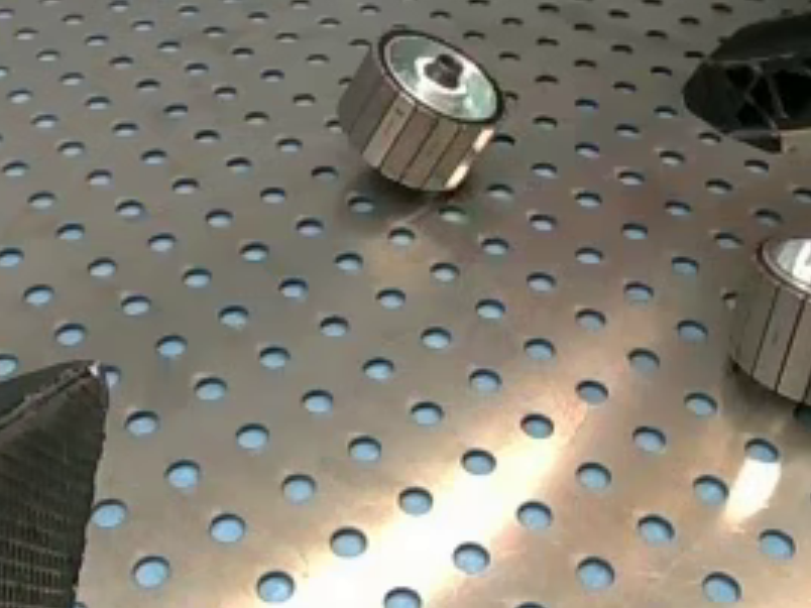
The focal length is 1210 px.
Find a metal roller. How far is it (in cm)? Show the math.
Pixel: (419, 110)
Opposite edges: (355, 73), (479, 148)
Size in pixels = sqrt((479 - 355)^2 + (148 - 73)^2) = 145 px
Physical size: about 3.7 cm
Distance from the camera = focal length * physical size / size in pixels = 1210 * 3.7 / 145 = 30.9 cm
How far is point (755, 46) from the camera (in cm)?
28.2
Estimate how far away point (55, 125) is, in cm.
32.0
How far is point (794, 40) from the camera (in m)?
0.272
